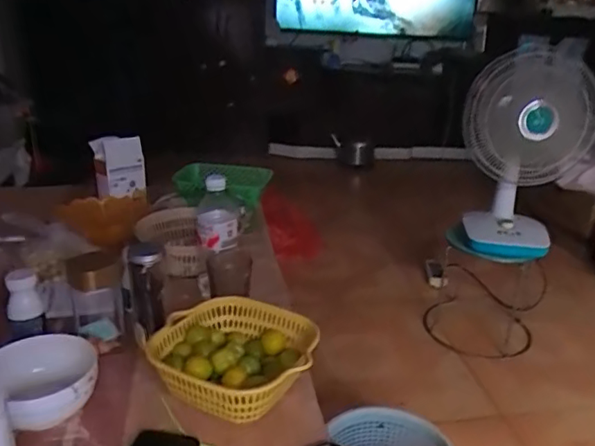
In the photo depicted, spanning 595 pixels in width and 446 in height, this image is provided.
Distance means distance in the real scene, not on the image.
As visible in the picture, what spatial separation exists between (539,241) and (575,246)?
759 millimetres

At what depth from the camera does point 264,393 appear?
2.117 ft

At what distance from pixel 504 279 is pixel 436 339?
0.352 metres

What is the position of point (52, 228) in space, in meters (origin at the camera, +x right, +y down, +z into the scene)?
(-0.461, 0.010, 1.053)

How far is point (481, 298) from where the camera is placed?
5.711ft

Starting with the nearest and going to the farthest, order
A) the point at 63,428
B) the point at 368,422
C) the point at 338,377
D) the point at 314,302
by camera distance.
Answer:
the point at 63,428
the point at 368,422
the point at 338,377
the point at 314,302

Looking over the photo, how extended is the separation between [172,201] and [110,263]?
467 millimetres

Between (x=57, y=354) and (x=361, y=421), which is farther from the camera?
(x=361, y=421)

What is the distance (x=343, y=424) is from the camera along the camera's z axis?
1024 mm

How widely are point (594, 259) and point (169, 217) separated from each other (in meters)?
1.617

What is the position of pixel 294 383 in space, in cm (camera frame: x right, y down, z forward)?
(-0.3, 21.7, 73.5)

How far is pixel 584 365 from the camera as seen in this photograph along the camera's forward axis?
1.492 metres

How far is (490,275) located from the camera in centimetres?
180.0

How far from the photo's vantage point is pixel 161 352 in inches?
28.75

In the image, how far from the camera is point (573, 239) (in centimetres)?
209.2

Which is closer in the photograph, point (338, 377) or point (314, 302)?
point (338, 377)

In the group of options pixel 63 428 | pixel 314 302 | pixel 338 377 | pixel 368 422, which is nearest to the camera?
pixel 63 428

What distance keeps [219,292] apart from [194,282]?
0.188 metres

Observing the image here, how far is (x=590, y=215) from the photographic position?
81.45 inches

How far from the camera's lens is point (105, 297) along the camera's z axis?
93.4 cm

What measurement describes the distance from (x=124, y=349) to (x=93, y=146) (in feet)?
2.294

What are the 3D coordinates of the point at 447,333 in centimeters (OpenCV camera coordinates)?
(45.7, 33.7, 163.2)

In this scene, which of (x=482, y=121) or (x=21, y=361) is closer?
(x=21, y=361)
